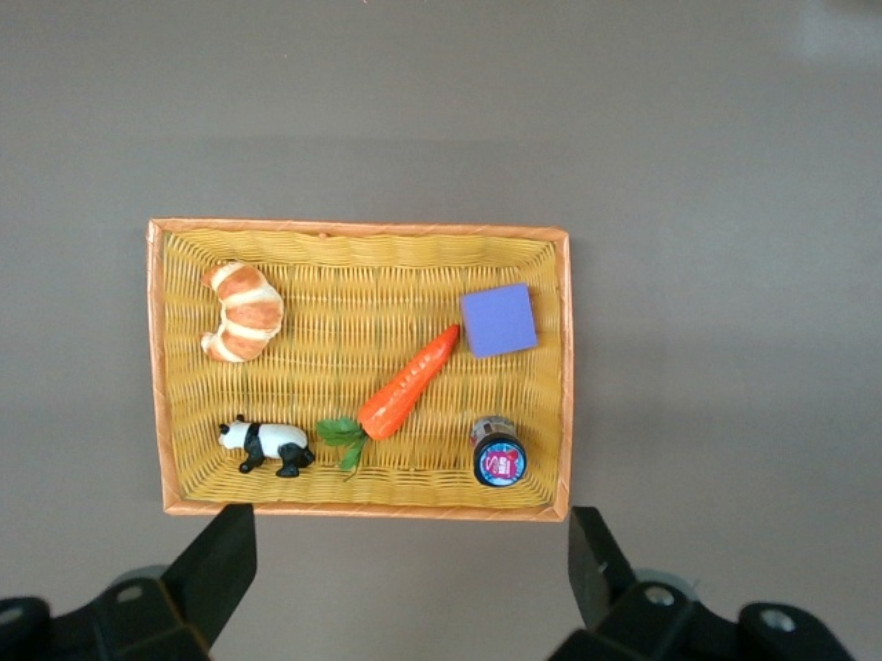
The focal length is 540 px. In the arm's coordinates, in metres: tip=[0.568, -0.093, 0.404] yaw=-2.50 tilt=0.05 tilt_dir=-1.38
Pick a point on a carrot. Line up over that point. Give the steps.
Carrot: pixel (387, 409)
Where the gripper would land: (428, 380)
Offset right in the picture ≈ -0.041 m
Offset up in the picture ≈ -0.027 m
Picture right, in the arm's axes = (cos(yaw), sin(yaw)) = (cos(-2.50), sin(-2.50)) = (-0.801, -0.598)
Picture up, in the arm's axes = (-sin(yaw), cos(yaw)) = (0.598, -0.801)
Move = offset right · picture right + offset up · picture up = -0.041 · (-0.801, -0.598) + (-0.027) · (0.598, -0.801) = (0.017, 0.046) m
Goal = tip + move = (0.568, -0.093) + (0.017, 0.046) = (0.585, -0.047) m
Length of the move = √(0.017² + 0.046²) = 0.049 m
Already lined up (within 0.02 m)? 0.049 ≥ 0.02, so no
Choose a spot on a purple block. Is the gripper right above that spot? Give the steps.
Purple block: pixel (498, 316)
Where the gripper would land: (428, 380)
Offset right in the picture ≈ 0.066 m
Offset up in the picture ≈ 0.064 m
Picture right, in the arm's axes = (cos(yaw), sin(yaw)) = (cos(-2.50), sin(-2.50)) = (-0.801, -0.598)
Picture up, in the arm's axes = (-sin(yaw), cos(yaw)) = (0.598, -0.801)
Move = offset right · picture right + offset up · picture up = 0.066 · (-0.801, -0.598) + 0.064 · (0.598, -0.801) = (-0.015, -0.091) m
Goal = tip + move = (0.568, -0.093) + (-0.015, -0.091) = (0.553, -0.184) m
Length of the move = √((-0.015)² + (-0.091)²) = 0.092 m
Lined up (within 0.02 m)? 0.092 ≥ 0.02, so no
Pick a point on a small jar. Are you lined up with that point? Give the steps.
Small jar: pixel (500, 457)
Where the gripper would land: (428, 380)
Offset right in the picture ≈ 0.065 m
Offset up in the picture ≈ -0.065 m
Picture right, in the arm's axes = (cos(yaw), sin(yaw)) = (cos(-2.50), sin(-2.50)) = (-0.801, -0.598)
Picture up, in the arm's axes = (-sin(yaw), cos(yaw)) = (0.598, -0.801)
Move = offset right · picture right + offset up · picture up = 0.065 · (-0.801, -0.598) + (-0.065) · (0.598, -0.801) = (-0.091, 0.013) m
Goal = tip + move = (0.568, -0.093) + (-0.091, 0.013) = (0.477, -0.080) m
Length of the move = √((-0.091)² + 0.013²) = 0.092 m
Lined up (within 0.02 m)? 0.092 ≥ 0.02, so no
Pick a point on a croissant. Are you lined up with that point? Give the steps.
Croissant: pixel (252, 309)
Where the gripper would land: (428, 380)
Offset right in the picture ≈ -0.165 m
Offset up in the picture ≈ 0.076 m
Picture right, in the arm's axes = (cos(yaw), sin(yaw)) = (cos(-2.50), sin(-2.50)) = (-0.801, -0.598)
Picture up, in the arm's axes = (-sin(yaw), cos(yaw)) = (0.598, -0.801)
Move = offset right · picture right + offset up · picture up = -0.165 · (-0.801, -0.598) + 0.076 · (0.598, -0.801) = (0.178, 0.038) m
Goal = tip + move = (0.568, -0.093) + (0.178, 0.038) = (0.746, -0.055) m
Length of the move = √(0.178² + 0.038²) = 0.182 m
Lined up (within 0.02 m)? 0.182 ≥ 0.02, so no
